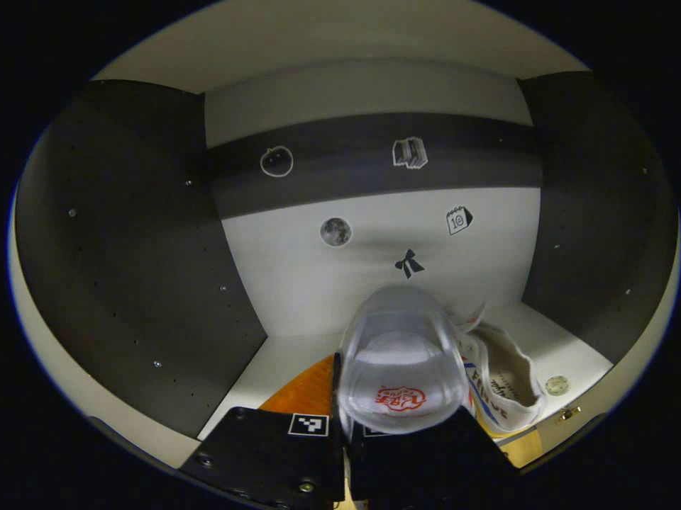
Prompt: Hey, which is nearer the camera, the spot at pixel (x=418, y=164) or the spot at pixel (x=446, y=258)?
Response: The spot at pixel (x=418, y=164)

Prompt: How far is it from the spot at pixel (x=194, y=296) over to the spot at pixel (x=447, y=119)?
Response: 15.7 in

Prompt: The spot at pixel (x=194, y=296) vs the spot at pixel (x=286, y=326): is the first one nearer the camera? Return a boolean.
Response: True

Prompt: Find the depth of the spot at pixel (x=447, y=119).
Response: 8.8 in

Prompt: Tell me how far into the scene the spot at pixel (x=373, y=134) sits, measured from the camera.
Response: 9.5 in

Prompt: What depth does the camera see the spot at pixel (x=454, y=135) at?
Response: 9.2 in

